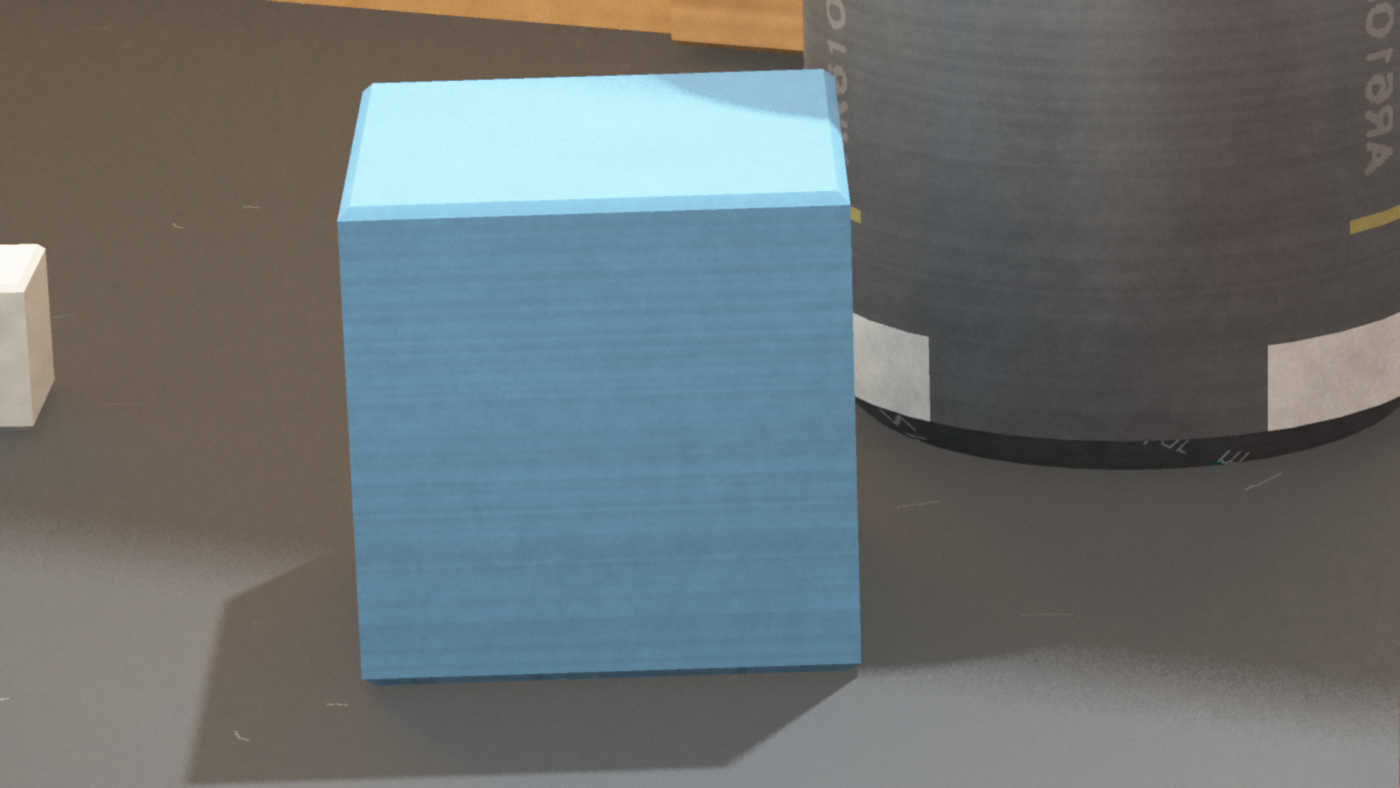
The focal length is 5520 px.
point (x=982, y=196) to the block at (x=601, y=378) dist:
8.8 cm.
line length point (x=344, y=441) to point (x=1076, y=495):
10.2 cm.
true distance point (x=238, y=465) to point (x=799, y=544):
11.5 cm.
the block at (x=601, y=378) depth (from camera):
64.7 cm.
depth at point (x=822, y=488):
65.2 cm.
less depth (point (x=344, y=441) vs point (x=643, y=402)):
Point (x=643, y=402).
